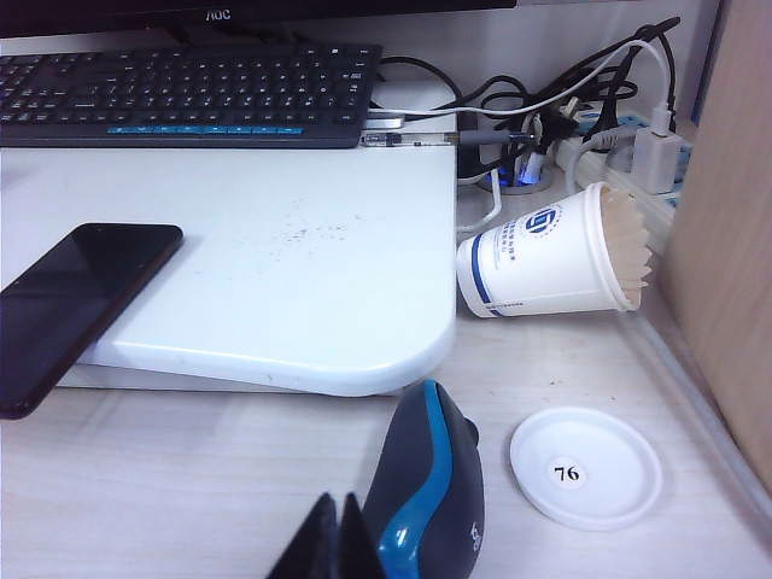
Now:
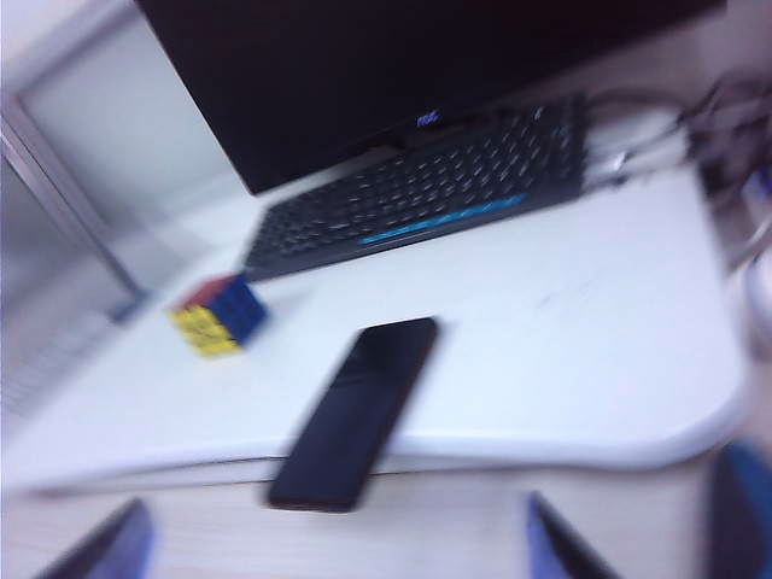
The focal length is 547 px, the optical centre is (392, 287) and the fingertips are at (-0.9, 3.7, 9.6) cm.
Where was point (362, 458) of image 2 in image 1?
[50, 363]
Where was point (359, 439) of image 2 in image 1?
[50, 341]
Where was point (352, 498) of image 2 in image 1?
[27, 406]
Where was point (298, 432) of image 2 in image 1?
out of view
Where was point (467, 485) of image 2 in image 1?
[168, 407]
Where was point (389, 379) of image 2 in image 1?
[106, 283]
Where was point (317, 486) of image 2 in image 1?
out of view
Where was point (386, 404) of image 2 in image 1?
[96, 310]
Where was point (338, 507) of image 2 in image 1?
[4, 412]
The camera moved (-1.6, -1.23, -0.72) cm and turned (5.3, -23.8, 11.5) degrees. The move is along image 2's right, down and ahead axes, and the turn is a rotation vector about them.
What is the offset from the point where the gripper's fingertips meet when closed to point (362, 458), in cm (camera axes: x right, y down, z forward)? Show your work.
Match in image 1: (50, 363)
Lens distortion: small
With the camera's turn undone = (50, 363) rotated by (-5.3, 23.8, -11.5) degrees = (331, 439)
Disparity in x = 331 - 362 = -31 px
Pixels from centre = 331 - 392 = -61 px
Depth = (focal length * move right - pixels from centre * move ahead) / disparity = (547 * (-1.6) - (-61) * (-0.72)) / (-31) = (-875.2 - 43.92) / (-31) = -919.12 / (-31) = 29.6 cm
Right of the camera = (x - centre x) * depth / focal length = (362 - 392) * 29.6 / 547 = -1.6 cm
Down from the camera = (y - centre y) * depth / focal length = (458 - 287) * 29.6 / 547 = 9.3 cm
Offset = (right, down, depth) - fingertips = (-1.6, 9.3, 29.6) - (-0.9, 3.7, 9.6) = (-0.7, 5.6, 20.0) cm
Between the fingers? no
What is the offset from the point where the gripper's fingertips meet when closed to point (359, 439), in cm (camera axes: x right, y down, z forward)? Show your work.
Match in image 1: (50, 341)
Lens distortion: small, but there's too little parallax to triangulate reliably
Depth by eye: about 31.4 cm
Right of the camera = (x - centre x) * depth / focal length = (359 - 392) * 31.4 / 547 = -1.9 cm
Down from the camera = (y - centre y) * depth / focal length = (439 - 287) * 31.4 / 547 = 8.7 cm
Offset = (right, down, depth) - fingertips = (-1.9, 8.7, 31.4) - (-0.9, 3.7, 9.6) = (-1.0, 5.0, 21.8) cm
Between the fingers? no
